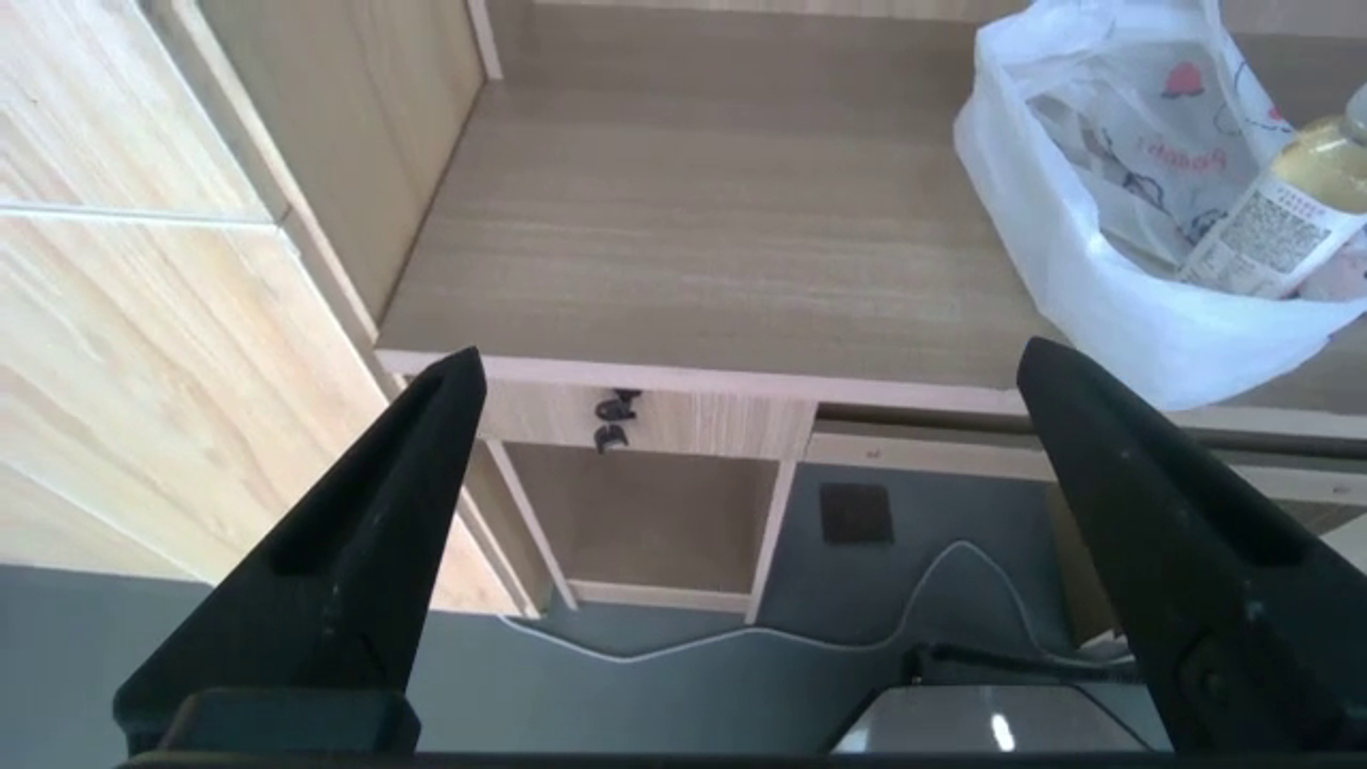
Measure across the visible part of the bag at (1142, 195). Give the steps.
Actual span ≈ 19.4 cm
Opposite edges: (1013, 260), (1286, 124)
Span in pixels = √((1286 - 1013)² + (260 - 124)²) = 305 px
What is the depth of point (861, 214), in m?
0.525
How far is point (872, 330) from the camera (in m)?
0.463
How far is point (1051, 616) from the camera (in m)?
0.999
